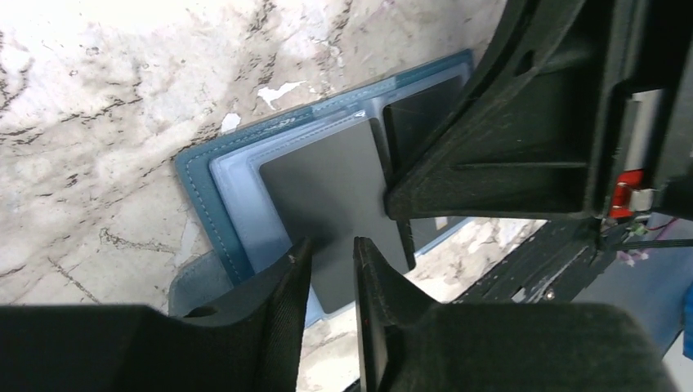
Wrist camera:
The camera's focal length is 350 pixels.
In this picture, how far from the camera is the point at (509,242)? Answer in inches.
Estimated at 10.6 inches.
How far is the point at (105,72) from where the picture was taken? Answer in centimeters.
I'd estimate 11.0 centimeters.
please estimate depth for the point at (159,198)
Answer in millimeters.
It's about 128 millimeters away.
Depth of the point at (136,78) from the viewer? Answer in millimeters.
The point at (136,78) sits about 114 millimeters away.
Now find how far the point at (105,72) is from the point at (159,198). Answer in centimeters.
The distance is about 4.4 centimeters.
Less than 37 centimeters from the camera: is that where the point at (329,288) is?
yes
